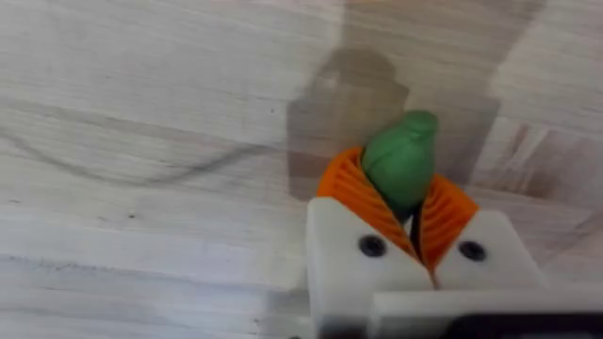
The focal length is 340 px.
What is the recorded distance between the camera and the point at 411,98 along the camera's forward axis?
17.3 centimetres

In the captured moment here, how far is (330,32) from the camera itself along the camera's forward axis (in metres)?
0.155

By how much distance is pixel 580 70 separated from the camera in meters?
0.166

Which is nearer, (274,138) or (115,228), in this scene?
(274,138)

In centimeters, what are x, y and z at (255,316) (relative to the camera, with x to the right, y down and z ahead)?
(-3.5, 11.7, 27.9)

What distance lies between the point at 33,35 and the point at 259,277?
192 mm

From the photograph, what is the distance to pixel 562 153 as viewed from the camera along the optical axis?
192 mm

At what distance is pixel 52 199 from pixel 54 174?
2.0 centimetres

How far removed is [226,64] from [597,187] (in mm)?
226

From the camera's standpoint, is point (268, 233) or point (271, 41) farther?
point (268, 233)

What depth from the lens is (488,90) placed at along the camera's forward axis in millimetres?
171

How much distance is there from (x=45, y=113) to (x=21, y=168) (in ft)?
0.142

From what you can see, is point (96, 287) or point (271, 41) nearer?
point (271, 41)

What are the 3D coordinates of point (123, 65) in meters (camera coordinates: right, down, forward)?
(-0.083, -0.051, 0.162)

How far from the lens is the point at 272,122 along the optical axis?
0.180 meters

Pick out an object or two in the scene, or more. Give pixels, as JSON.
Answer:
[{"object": "vegetable", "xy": [401, 169]}]

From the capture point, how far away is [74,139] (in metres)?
0.184

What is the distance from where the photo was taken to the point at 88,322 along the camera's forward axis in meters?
0.283
